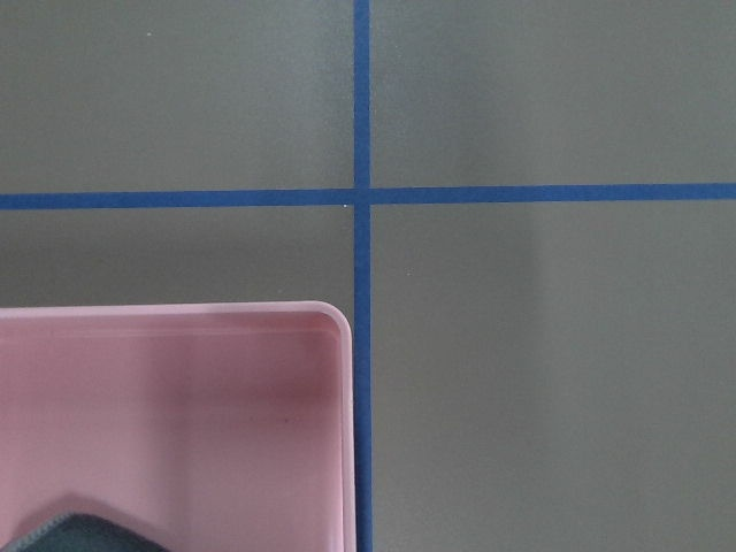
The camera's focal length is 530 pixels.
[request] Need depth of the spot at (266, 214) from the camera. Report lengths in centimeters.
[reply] The z-distance from the camera to the spot at (266, 214) is 33.0 cm.
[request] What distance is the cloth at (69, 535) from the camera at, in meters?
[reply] Relative to the camera, the cloth at (69, 535) sits at a depth of 0.296 m.
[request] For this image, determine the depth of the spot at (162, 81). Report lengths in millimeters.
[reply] The estimated depth of the spot at (162, 81) from the camera is 341 mm.
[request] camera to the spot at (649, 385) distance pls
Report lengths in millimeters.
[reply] The spot at (649, 385) appears at a camera distance of 315 mm.
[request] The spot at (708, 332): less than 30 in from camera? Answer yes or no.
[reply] Yes
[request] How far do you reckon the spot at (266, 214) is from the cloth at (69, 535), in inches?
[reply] The cloth at (69, 535) lies at a distance from the spot at (266, 214) of about 8.4 in.
